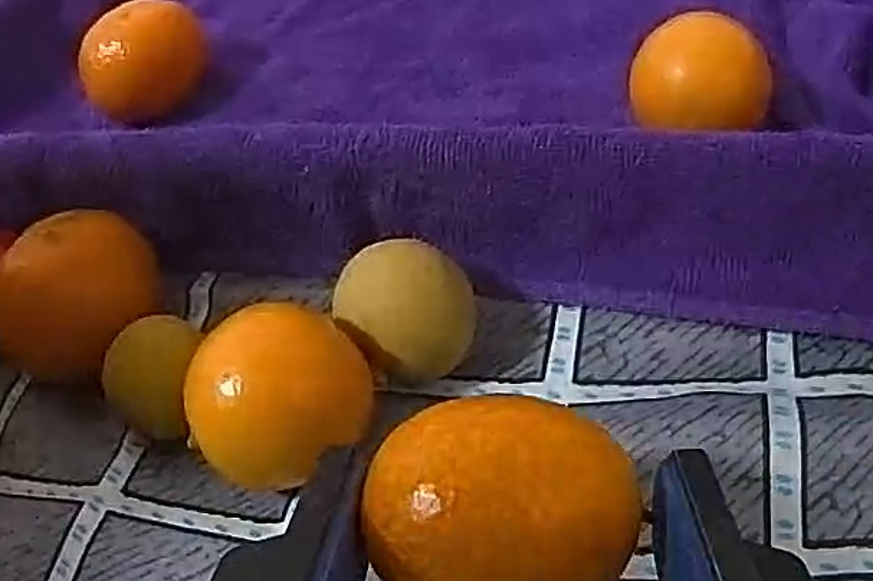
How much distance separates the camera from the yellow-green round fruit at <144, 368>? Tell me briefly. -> 16.2 centimeters, roughly.
